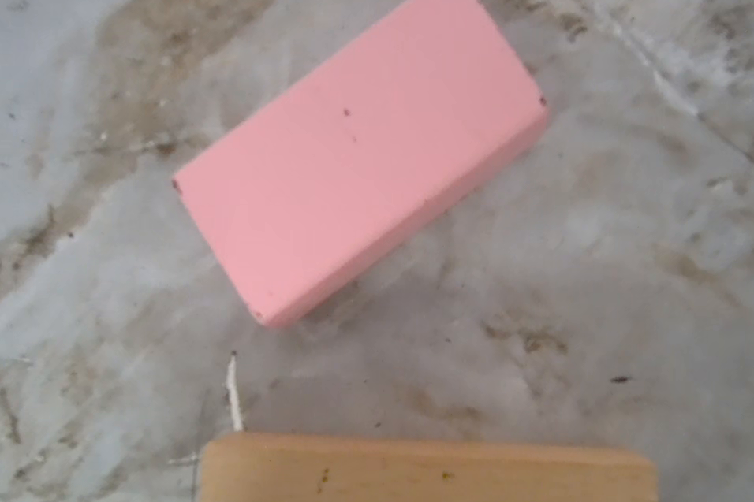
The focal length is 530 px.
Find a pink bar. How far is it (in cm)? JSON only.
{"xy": [361, 150], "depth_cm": 9.0}
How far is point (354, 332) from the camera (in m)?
0.103
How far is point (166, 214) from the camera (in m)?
0.106
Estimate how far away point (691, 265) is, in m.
0.101
